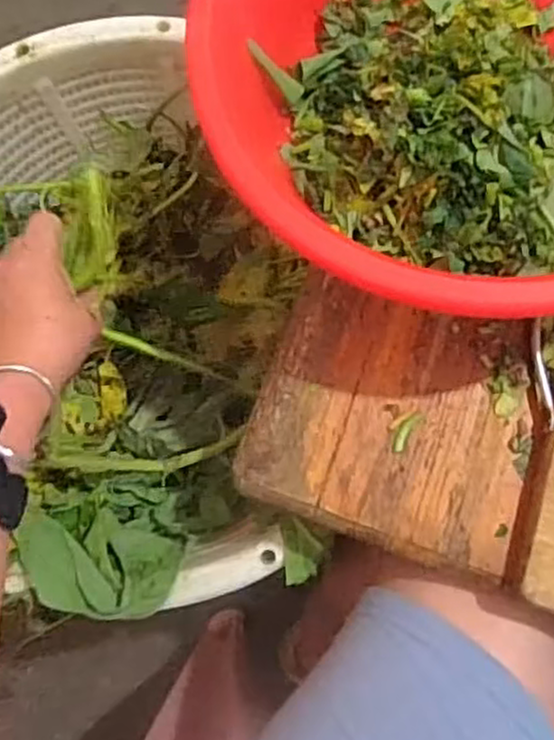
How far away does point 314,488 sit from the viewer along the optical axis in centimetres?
41.0

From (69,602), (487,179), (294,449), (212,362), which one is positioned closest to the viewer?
(487,179)

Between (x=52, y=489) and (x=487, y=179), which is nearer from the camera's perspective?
(x=487, y=179)

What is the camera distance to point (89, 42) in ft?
1.69

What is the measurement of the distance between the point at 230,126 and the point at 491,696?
1.068ft

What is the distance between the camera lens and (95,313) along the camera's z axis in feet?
1.53

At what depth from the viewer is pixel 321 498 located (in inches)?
16.13

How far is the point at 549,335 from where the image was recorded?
0.41 m

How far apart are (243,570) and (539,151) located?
0.31 metres

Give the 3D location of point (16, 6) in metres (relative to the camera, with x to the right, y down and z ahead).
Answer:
(-0.382, -0.537, 1.045)

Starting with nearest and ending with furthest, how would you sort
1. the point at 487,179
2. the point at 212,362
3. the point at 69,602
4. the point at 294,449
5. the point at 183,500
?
the point at 487,179
the point at 294,449
the point at 69,602
the point at 183,500
the point at 212,362

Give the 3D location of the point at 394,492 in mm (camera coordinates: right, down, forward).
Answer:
(67, 67, 409)

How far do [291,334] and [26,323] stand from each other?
0.15 meters

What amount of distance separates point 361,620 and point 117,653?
586 millimetres

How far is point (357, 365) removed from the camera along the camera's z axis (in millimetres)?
420

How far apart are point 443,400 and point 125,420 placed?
0.866 feet

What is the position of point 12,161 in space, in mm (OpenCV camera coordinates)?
(-214, -171, 591)

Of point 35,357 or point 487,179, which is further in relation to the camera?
point 35,357

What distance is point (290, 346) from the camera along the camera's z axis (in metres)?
0.42

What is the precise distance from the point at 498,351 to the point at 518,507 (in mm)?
88

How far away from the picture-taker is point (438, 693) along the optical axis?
1.301 feet

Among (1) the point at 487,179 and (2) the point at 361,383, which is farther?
(2) the point at 361,383

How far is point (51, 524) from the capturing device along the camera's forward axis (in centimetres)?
48.8
